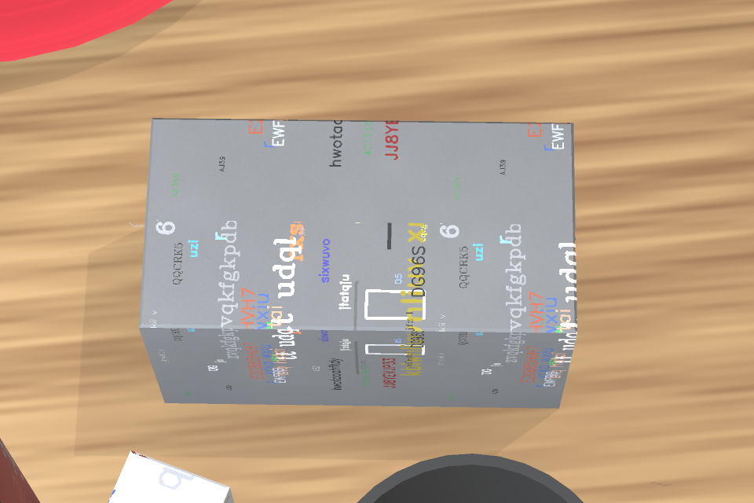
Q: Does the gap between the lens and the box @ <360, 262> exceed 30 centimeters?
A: yes
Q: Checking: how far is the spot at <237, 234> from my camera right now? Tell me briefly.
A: Around 60.0 centimeters.
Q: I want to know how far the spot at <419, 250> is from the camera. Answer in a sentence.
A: I'd say 59.8 centimeters.
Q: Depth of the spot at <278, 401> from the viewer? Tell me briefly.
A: Roughly 65.3 centimeters.
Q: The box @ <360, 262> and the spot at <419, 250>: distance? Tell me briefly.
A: Straight line: 1.7 centimeters.
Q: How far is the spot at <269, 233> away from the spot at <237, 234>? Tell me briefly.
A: Looks like 0.9 centimeters.
